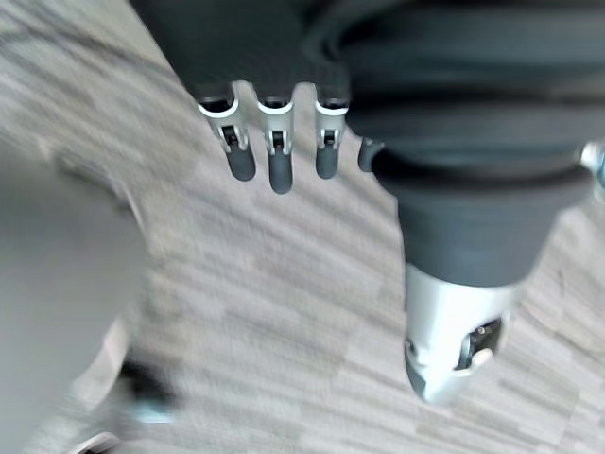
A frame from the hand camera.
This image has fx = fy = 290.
Which is further into the scene, the spot at pixel column 89, row 146 or the spot at pixel column 428, row 225?
spot at pixel column 89, row 146
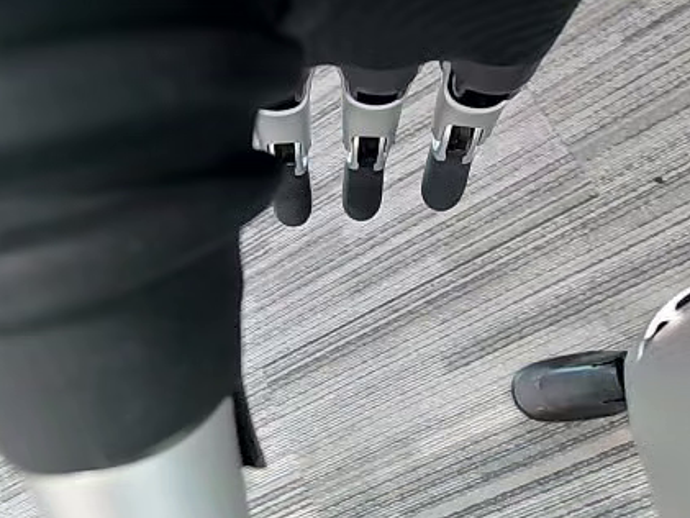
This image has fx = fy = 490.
Which is further into the scene, the spot at pixel column 30, row 436 or the spot at pixel column 446, row 35?
spot at pixel column 446, row 35
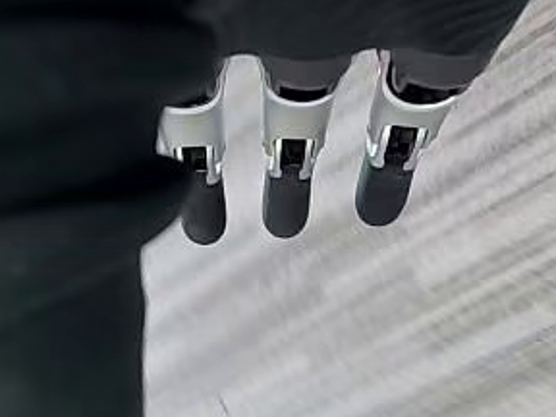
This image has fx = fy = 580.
Which is further into the scene, the spot at pixel column 325, row 49 or the spot at pixel column 284, row 155?
spot at pixel column 284, row 155
